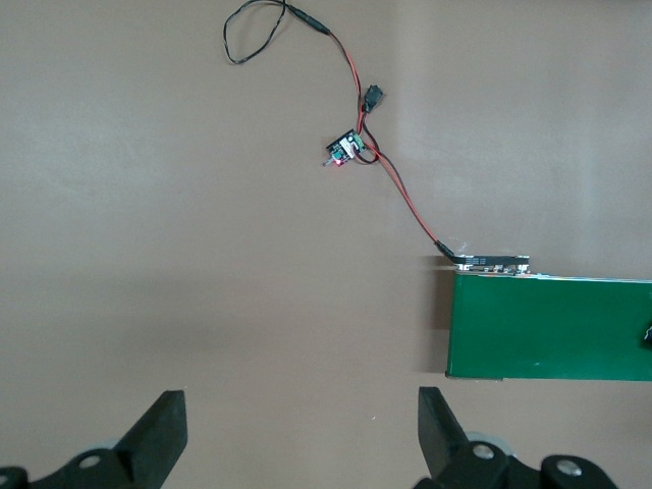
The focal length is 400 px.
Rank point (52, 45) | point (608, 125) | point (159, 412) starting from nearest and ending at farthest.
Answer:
point (159, 412), point (52, 45), point (608, 125)

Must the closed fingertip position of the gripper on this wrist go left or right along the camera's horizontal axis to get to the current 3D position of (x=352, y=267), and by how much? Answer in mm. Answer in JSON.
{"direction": "right", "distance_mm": 47}

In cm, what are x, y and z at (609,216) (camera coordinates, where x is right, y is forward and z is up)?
(44.5, 62.1, 5.2)

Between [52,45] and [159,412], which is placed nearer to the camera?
[159,412]

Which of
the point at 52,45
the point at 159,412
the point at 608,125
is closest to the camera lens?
the point at 159,412

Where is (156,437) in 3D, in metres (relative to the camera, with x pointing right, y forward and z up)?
(-0.055, 0.124, -0.060)

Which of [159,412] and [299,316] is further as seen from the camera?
[299,316]

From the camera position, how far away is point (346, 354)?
2.060ft

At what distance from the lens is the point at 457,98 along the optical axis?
0.60 meters

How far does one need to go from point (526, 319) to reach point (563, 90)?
13.99 inches

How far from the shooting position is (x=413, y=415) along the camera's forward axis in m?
0.64

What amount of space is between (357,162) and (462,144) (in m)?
0.16

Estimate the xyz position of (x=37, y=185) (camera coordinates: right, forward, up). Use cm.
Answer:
(-43.7, 58.5, 9.4)

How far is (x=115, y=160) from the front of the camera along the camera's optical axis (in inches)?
23.09

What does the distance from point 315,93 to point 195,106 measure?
18.0cm

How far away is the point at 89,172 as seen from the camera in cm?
58.7

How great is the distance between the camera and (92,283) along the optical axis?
603mm

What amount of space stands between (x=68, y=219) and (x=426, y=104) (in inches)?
22.38

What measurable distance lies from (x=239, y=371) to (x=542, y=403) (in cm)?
49.9

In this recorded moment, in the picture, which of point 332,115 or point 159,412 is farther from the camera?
point 332,115

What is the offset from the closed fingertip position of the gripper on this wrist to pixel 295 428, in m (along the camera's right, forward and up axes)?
(-0.044, 0.472, -0.228)

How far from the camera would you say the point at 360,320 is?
0.62 meters

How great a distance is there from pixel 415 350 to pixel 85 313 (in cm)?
52.0

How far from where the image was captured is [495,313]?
1.833 feet

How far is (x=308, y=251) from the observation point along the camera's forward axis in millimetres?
611

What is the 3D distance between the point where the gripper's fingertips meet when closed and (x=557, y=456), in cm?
9.4

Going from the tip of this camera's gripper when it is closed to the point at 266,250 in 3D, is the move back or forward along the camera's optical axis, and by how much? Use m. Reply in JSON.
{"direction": "forward", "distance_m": 0.444}
